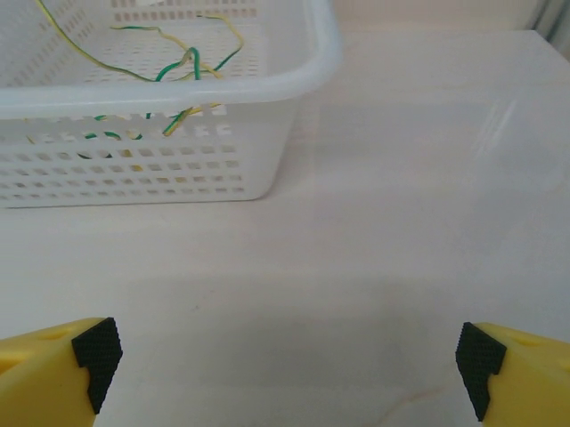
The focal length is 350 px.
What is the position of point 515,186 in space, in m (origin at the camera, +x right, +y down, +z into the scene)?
(0.160, -0.019, 0.239)

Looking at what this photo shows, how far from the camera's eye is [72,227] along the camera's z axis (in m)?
0.22

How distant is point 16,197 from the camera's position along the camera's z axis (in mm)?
219

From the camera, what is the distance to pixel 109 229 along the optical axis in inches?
8.67

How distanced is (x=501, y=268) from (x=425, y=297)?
2.02 inches

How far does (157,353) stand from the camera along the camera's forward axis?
0.556ft

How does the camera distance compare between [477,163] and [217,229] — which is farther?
[477,163]

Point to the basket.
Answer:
[294,84]

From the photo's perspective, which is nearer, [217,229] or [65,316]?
[65,316]

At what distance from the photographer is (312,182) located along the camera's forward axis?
0.24 m

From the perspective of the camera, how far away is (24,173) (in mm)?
194

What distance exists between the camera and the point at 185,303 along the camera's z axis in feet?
0.61

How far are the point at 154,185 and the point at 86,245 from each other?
2.25 inches

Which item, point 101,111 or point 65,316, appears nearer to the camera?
point 101,111

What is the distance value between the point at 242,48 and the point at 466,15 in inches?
11.24

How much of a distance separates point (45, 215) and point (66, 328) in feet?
0.59

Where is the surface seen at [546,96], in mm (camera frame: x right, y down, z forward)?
(237, -106, 312)

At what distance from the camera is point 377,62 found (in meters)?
0.36
